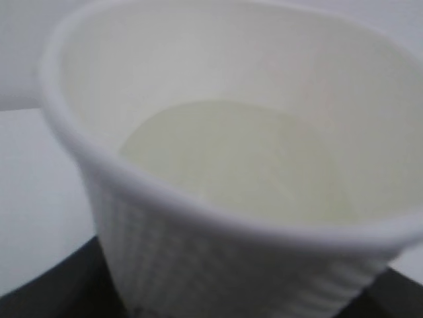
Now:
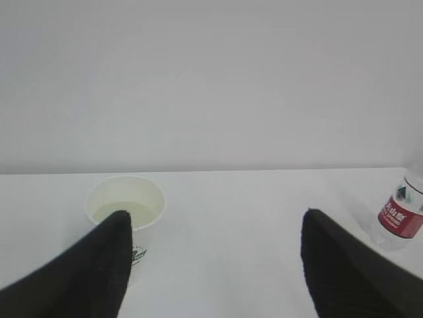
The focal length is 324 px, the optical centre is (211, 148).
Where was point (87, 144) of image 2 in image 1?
out of view
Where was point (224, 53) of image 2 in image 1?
out of view
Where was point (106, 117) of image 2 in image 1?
out of view
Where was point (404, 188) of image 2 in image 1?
out of view
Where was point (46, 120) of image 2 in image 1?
out of view
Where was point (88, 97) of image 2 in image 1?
out of view
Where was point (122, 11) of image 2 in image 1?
out of view
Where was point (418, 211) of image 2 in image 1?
out of view
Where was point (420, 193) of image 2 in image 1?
out of view
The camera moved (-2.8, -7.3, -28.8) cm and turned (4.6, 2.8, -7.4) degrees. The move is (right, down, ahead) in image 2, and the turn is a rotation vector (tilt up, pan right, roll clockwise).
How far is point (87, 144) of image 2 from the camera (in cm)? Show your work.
Same point in image 1: out of view, so can't triangulate
Estimated depth ≈ 56.1 cm
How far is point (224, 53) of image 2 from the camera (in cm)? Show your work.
Same point in image 1: out of view, so can't triangulate
Estimated depth ≈ 53.2 cm
